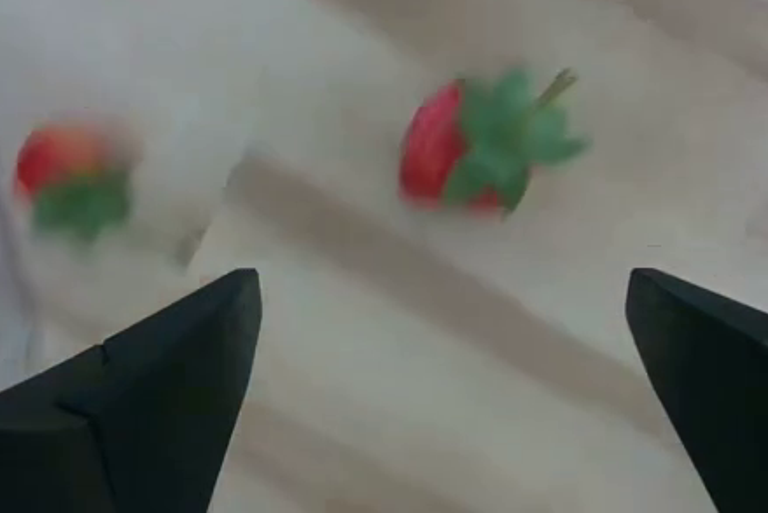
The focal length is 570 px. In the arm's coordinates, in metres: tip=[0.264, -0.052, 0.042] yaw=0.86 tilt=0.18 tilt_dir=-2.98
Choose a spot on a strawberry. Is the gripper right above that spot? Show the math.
Strawberry: at (481, 146)
Spot straight below the gripper: (472, 217)
Offset right in the picture ≈ 0.003 m
Offset up in the picture ≈ 0.025 m
Picture right, in the arm's axes = (cos(yaw), sin(yaw)) = (cos(0.86), sin(0.86)) = (0.652, 0.758)
Picture up, in the arm's axes = (-sin(yaw), cos(yaw)) = (-0.758, 0.652)
Move = offset right × picture right + offset up × picture up = 0.003 × (0.652, 0.758) + 0.025 × (-0.758, 0.652) = (-0.017, 0.019) m
Goal = tip + move = (0.264, -0.052) + (-0.017, 0.019) = (0.247, -0.033) m
Distance to move = √((-0.017)² + 0.019²) = 0.025 m
Lined up (within 0.02 m)? 0.025 ≥ 0.02, so no
